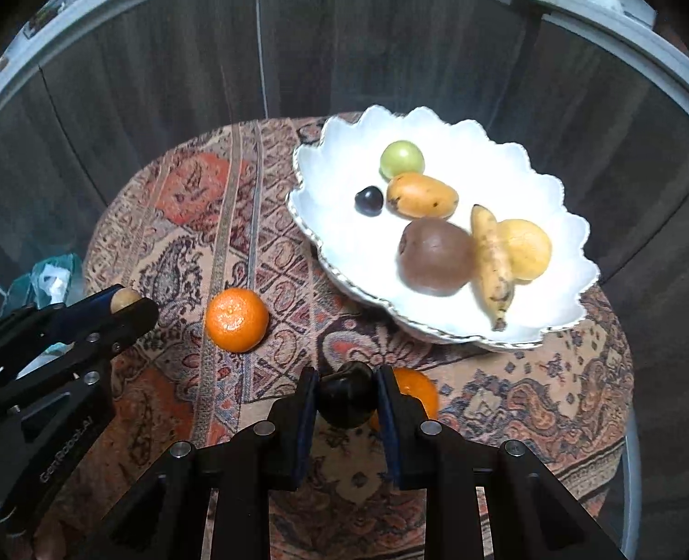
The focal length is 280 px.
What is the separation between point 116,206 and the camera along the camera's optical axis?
0.887ft

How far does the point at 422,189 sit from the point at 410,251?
3.04 inches

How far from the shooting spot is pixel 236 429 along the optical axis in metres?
0.165

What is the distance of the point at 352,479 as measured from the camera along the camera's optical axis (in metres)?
0.151

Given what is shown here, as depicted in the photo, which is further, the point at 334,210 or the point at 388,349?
the point at 334,210

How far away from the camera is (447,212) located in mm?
249

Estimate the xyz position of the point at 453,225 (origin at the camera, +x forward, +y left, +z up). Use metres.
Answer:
(0.201, -0.082, 0.042)

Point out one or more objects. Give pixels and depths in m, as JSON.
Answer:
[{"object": "orange-yellow fruit", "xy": [422, 196], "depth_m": 0.240}, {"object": "white scalloped bowl", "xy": [341, 241], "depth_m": 0.234}, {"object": "small dark fruit", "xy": [368, 200], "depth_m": 0.250}, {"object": "dark plum", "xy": [346, 396], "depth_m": 0.103}, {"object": "banana", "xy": [493, 265], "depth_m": 0.195}, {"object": "yellow fruit", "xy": [526, 247], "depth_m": 0.200}]

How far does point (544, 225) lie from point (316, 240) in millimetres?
236

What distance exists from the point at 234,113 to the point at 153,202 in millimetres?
224

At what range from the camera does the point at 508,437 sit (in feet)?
0.546

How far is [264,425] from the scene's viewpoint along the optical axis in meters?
0.077

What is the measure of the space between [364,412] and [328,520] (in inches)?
4.21

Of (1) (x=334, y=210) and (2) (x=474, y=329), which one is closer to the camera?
(2) (x=474, y=329)

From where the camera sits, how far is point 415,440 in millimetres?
72

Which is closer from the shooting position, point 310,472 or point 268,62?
point 310,472

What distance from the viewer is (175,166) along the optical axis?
308mm

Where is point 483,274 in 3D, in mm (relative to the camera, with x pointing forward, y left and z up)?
(202, -108, 6)
